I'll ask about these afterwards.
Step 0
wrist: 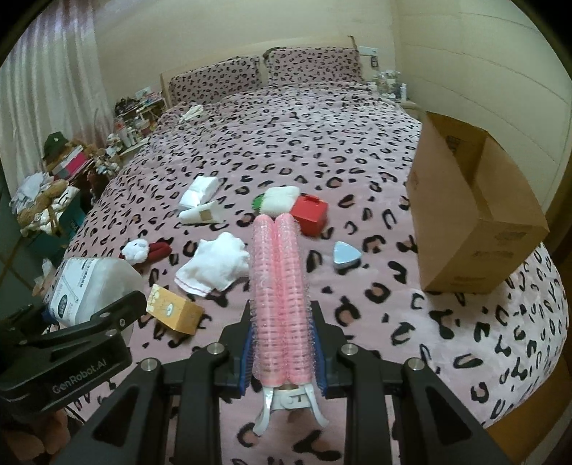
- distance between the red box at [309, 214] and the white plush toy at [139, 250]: 0.321m
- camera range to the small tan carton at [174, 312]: 0.261m
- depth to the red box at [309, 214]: 0.350m
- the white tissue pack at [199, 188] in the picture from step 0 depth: 0.477m
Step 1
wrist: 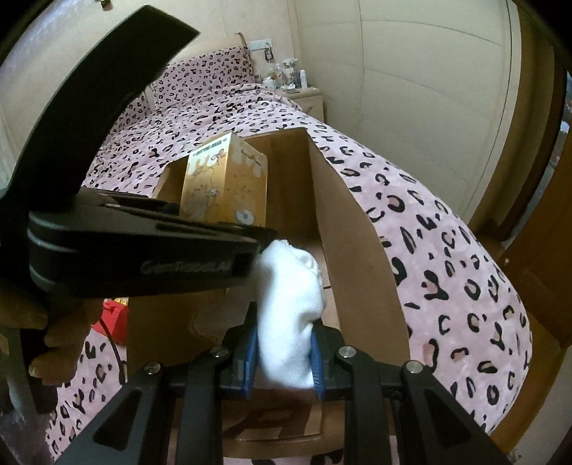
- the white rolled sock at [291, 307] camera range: 0.089m
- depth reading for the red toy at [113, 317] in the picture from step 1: 0.233m
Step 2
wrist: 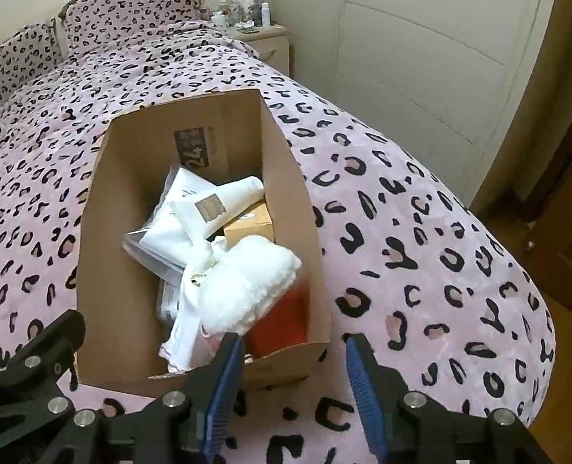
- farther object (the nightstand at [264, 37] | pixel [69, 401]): The nightstand at [264, 37]
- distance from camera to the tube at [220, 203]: 0.281m
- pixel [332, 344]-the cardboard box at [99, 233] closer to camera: The cardboard box at [99, 233]
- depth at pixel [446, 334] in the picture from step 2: 0.297m
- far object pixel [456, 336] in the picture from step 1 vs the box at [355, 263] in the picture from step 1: Pixel [456, 336] in the picture from step 1
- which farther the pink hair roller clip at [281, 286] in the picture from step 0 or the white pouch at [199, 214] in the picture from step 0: The white pouch
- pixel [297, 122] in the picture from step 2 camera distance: 0.518m
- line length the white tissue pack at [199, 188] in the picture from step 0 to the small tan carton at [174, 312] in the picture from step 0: 0.304m
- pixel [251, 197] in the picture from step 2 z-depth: 0.311m
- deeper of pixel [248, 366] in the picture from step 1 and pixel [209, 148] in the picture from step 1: Pixel [209, 148] in the picture from step 1
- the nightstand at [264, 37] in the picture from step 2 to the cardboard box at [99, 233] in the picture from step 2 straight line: 1.640m
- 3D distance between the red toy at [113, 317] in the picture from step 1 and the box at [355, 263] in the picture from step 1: 0.324m
